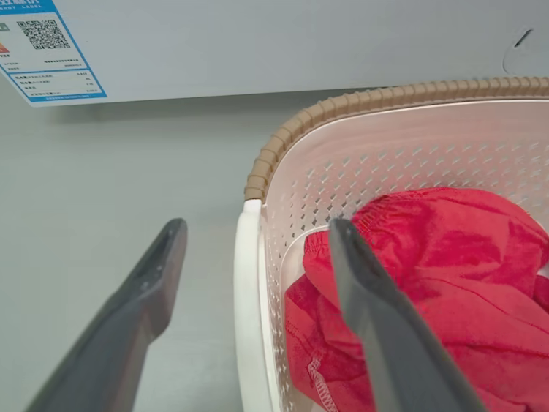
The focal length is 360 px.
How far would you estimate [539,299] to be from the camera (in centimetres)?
22.5

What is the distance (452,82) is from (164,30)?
17.6cm

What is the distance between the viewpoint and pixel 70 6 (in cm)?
20.2

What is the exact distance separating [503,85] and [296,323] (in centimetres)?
18.3

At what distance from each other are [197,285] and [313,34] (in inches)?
8.27

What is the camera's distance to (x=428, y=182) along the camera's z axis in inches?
10.52

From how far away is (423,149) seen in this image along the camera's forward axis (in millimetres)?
243

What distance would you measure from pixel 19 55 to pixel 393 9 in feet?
0.811

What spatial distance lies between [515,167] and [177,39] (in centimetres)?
25.1

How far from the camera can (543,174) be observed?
258mm

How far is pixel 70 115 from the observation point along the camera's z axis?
34.1 centimetres

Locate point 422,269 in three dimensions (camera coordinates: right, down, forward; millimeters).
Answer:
(87, 37, 210)

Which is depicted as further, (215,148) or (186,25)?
(215,148)

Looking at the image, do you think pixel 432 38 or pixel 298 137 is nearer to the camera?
pixel 298 137

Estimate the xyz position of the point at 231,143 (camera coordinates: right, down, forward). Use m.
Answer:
(-0.041, -0.060, 0.347)

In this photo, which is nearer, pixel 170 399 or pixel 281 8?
pixel 281 8

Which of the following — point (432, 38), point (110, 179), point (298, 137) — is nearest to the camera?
point (298, 137)

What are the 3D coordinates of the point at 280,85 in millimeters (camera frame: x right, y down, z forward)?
(5, -94, 282)

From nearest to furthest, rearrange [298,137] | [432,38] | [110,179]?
1. [298,137]
2. [432,38]
3. [110,179]

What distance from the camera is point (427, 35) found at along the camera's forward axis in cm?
24.6

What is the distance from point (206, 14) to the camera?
21.6 cm

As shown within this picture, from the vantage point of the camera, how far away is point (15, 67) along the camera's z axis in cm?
24.2

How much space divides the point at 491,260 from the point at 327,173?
4.60 inches
